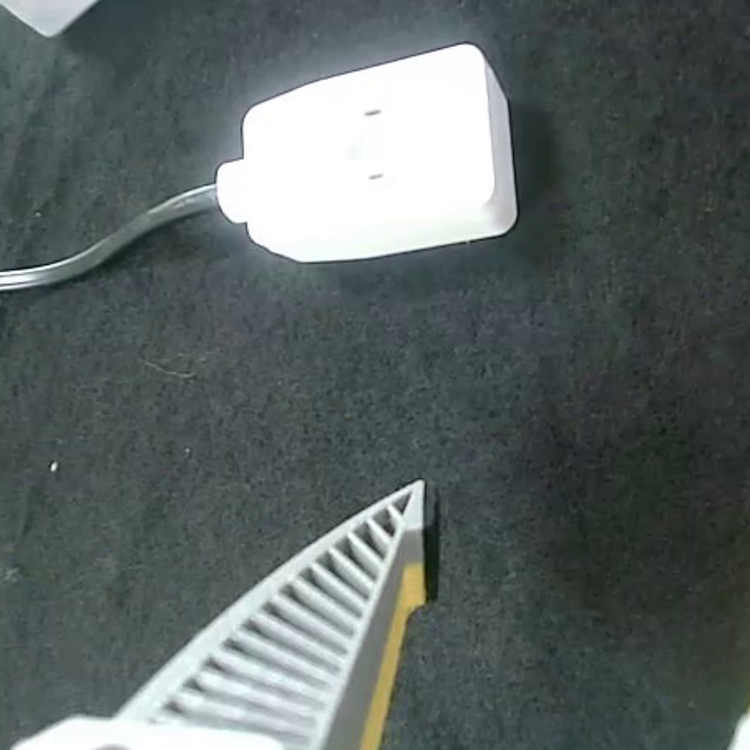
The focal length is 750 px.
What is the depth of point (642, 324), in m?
0.119
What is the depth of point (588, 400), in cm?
12.1
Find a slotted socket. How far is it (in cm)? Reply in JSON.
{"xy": [374, 156], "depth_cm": 11.6}
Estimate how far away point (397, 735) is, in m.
0.127
